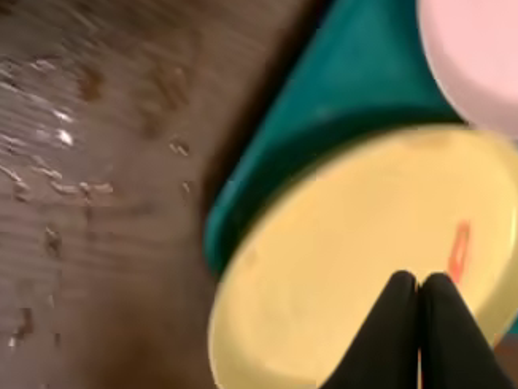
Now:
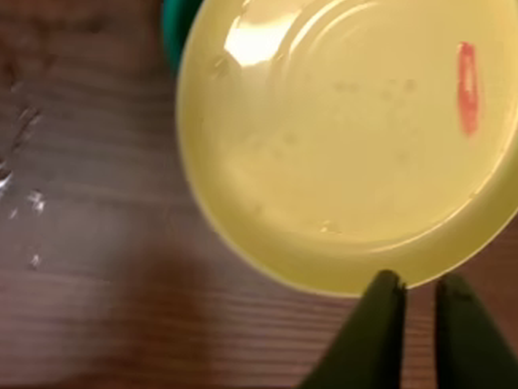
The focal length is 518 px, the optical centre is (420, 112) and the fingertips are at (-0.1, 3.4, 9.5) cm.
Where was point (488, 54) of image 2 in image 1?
[481, 229]
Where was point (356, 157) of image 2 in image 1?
[352, 315]
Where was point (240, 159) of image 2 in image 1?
[252, 325]
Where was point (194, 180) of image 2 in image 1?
[212, 346]
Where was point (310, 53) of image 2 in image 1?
[330, 240]
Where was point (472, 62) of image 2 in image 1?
[466, 236]
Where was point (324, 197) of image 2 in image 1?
[317, 346]
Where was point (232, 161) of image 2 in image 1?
[245, 328]
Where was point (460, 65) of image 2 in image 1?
[456, 239]
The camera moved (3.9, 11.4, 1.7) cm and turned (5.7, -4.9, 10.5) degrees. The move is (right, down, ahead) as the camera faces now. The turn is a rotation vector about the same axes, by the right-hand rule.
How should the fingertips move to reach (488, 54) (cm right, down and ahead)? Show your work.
Same point in image 1: (481, 229)
Lens distortion: small
With the camera's turn undone = (481, 229) rotated by (-5.7, 4.9, -10.5) degrees = (555, 269)
Parallax in y = 269 - 54 = 215 px
Pixels from centre = 269 - 112 = 157 px
Depth = (focal length × move down - pixels from centre × move ahead) / parallax = (518 × 11.4 - 157 × 1.7) / 215 = (5905.2 - 266.9) / 215 = 5638.3 / 215 = 26.2 cm
Right of the camera = (x - centre x) × depth / focal length = (488 - 420) × 26.2 / 518 = 3.4 cm
Down from the camera = (y - centre y) × depth / focal length = (54 - 112) × 26.2 / 518 = -2.9 cm
Offset = (right, down, depth) - fingertips = (3.4, -2.9, 26.2) - (-0.1, 3.4, 9.5) = (3.5, -6.3, 16.7) cm
If I closed now, would that point be between the fingertips? no
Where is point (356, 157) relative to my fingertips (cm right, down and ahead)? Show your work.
Same point in image 1: (352, 315)
Lens distortion: small
With the camera's turn undone = (352, 315) rotated by (-5.7, 4.9, -10.5) degrees = (439, 381)
Parallax in y = 381 - 157 = 224 px
Pixels from centre = 381 - 112 = 269 px
Depth = (focal length × move down - pixels from centre × move ahead) / parallax = (518 × 11.4 - 269 × 1.7) / 224 = (5905.2 - 457.3) / 224 = 5447.9 / 224 = 24.3 cm
Right of the camera = (x - centre x) × depth / focal length = (356 - 420) × 24.3 / 518 = -3.0 cm
Down from the camera = (y - centre y) × depth / focal length = (157 - 112) × 24.3 / 518 = 2.1 cm
Offset = (right, down, depth) - fingertips = (-3.0, 2.1, 24.3) - (-0.1, 3.4, 9.5) = (-2.9, -1.3, 14.8) cm
If I closed now, would that point be between the fingertips? no
